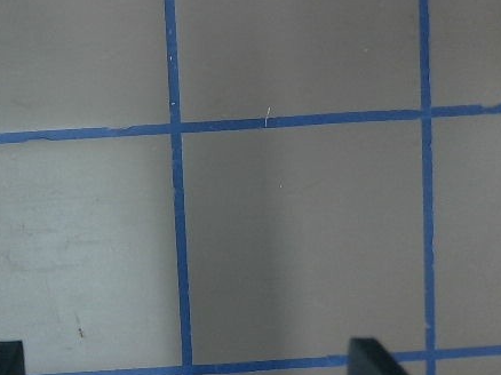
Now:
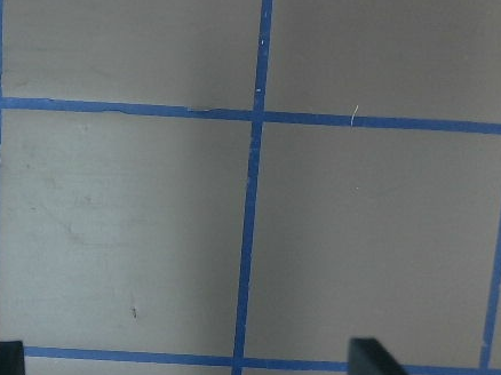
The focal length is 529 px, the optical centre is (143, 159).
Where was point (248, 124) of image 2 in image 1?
[167, 136]
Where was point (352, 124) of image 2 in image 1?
[266, 125]
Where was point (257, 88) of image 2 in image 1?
[172, 102]
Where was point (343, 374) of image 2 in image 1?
[297, 372]
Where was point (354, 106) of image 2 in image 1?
[266, 109]
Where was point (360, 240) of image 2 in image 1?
[291, 237]
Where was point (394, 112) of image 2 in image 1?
[305, 110]
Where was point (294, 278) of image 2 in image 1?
[232, 281]
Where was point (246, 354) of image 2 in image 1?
[195, 362]
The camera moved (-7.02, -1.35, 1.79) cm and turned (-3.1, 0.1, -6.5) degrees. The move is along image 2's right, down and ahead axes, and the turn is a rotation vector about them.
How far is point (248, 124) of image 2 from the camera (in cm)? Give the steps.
Same point in image 1: (167, 136)
Lens distortion: small
Corrected for the turn = (167, 136) rotated by (3.1, -0.1, 6.5) degrees = (170, 110)
Shift in x = 170 − 248 = -78 px
Pixels from centre = 170 − 143 = 27 px
Depth = (focal length × move right − pixels from centre × move ahead) / shift = (529 × (-7.02) − 27 × 1.79) / (-78) = (-3713.58 − 48.33) / (-78) = -3761.91 / (-78) = 48.2 cm
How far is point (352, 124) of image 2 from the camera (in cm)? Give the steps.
Same point in image 1: (266, 125)
Lens distortion: small
Corrected for the turn = (266, 125) rotated by (3.1, -0.1, 6.5) degrees = (270, 110)
Shift in x = 270 − 352 = -82 px
Pixels from centre = 270 − 143 = 127 px
Depth = (focal length × move right − pixels from centre × move ahead) / shift = (529 × (-7.02) − 127 × 1.79) / (-82) = (-3713.58 − 227.33) / (-82) = -3940.91 / (-82) = 48.1 cm
